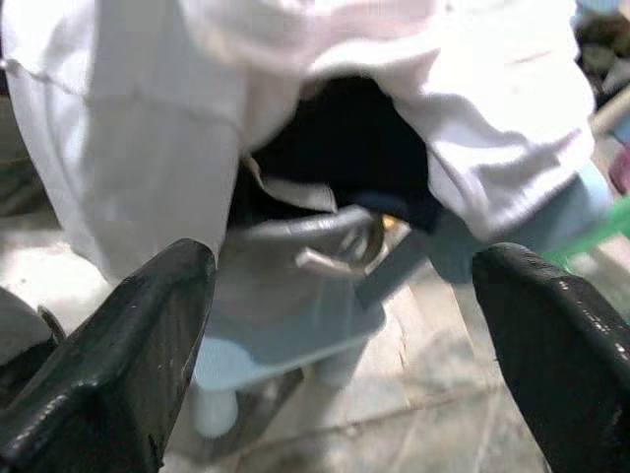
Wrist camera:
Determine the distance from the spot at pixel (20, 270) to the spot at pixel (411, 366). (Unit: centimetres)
Roughly 82.0 centimetres
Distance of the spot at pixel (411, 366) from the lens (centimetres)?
Roughly 84.4 centimetres
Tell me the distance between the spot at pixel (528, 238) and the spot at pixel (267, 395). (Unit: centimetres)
Roughly 59.6 centimetres
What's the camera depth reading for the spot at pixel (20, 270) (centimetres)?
Roughly 79.8 centimetres
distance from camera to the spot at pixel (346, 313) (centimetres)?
Roughly 59.9 centimetres
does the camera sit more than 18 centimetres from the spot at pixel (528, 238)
Yes
